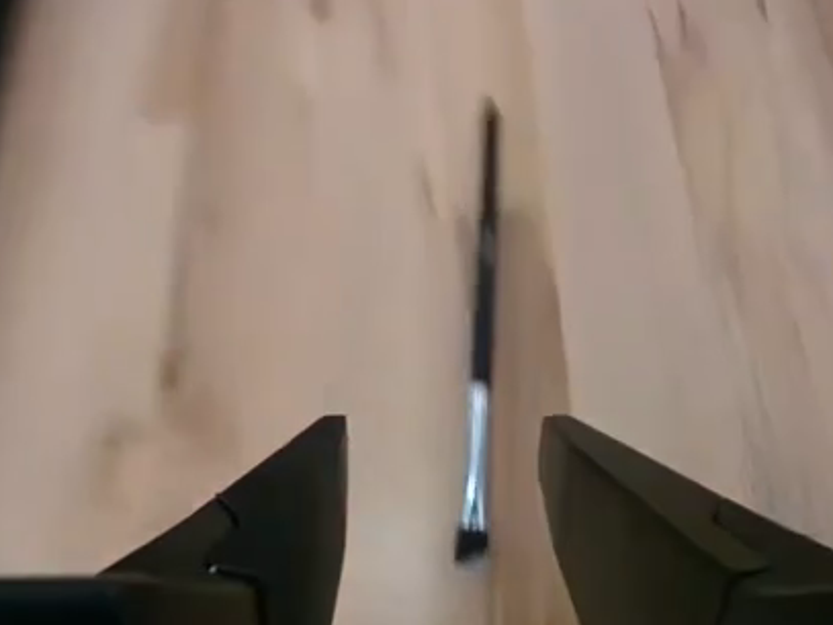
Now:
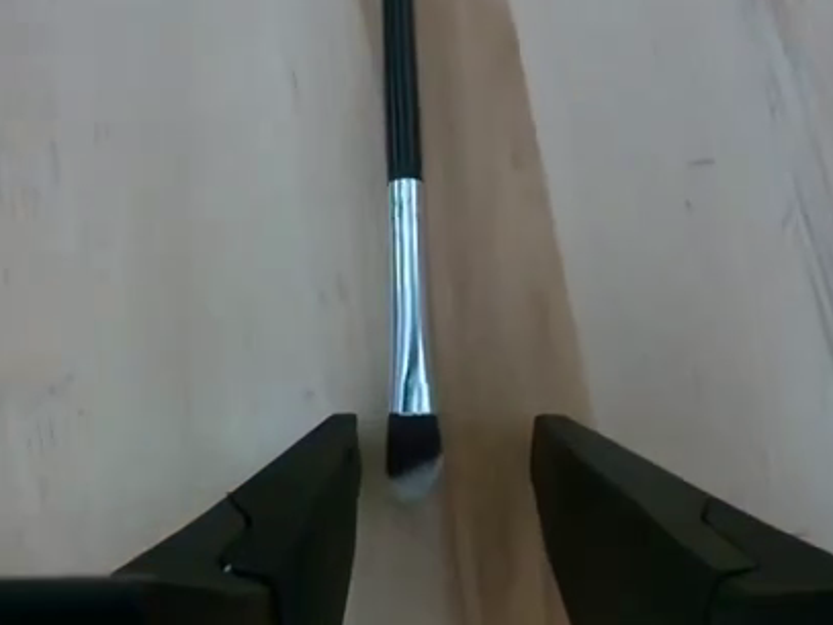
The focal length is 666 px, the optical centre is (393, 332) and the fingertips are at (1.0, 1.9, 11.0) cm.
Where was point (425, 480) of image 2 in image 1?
[475, 566]
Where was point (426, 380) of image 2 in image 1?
[482, 503]
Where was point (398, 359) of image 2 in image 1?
[467, 488]
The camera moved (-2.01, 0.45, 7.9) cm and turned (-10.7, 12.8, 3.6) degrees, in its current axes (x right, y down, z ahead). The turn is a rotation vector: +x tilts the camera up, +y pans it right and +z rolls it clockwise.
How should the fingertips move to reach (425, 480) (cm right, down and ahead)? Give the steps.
Same point in image 1: (475, 566)
Lens distortion: small
Without the rotation = (475, 566) rotated by (10.7, -12.8, -3.6) degrees = (335, 432)
Parallax in x = 335 - 425 = -90 px
Pixels from centre = 335 - 393 = -58 px
Depth = (focal length * move right - pixels from centre * move ahead) / parallax = (666 * (-2.01) - (-58) * 7.9) / (-90) = (-1338.66 - (-458.2)) / (-90) = -880.46 / (-90) = 9.8 cm
Right of the camera = (x - centre x) * depth / focal length = (425 - 393) * 9.8 / 666 = 0.5 cm
Down from the camera = (y - centre y) * depth / focal length = (480 - 332) * 9.8 / 666 = 2.2 cm
From the fingertips = (right, down, depth) - fingertips = (0.5, 2.2, 9.8) - (1.0, 1.9, 11.0) = (-0.5, 0.3, -1.2) cm
If I closed now, would that point be between the fingertips? yes
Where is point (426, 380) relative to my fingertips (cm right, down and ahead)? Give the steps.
Same point in image 1: (482, 503)
Lens distortion: small
Without the rotation = (482, 503) rotated by (10.7, -12.8, -3.6) degrees = (338, 373)
Parallax in x = 338 - 426 = -88 px
Pixels from centre = 338 - 393 = -55 px
Depth = (focal length * move right - pixels from centre * move ahead) / parallax = (666 * (-2.01) - (-55) * 7.9) / (-88) = (-1338.66 - (-434.5)) / (-88) = -904.16 / (-88) = 10.3 cm
Right of the camera = (x - centre x) * depth / focal length = (426 - 393) * 10.3 / 666 = 0.5 cm
Down from the camera = (y - centre y) * depth / focal length = (380 - 332) * 10.3 / 666 = 0.7 cm
From the fingertips = (right, down, depth) - fingertips = (0.5, 0.7, 10.3) - (1.0, 1.9, 11.0) = (-0.5, -1.2, -0.7) cm
If I closed now, would that point be between the fingertips? maybe
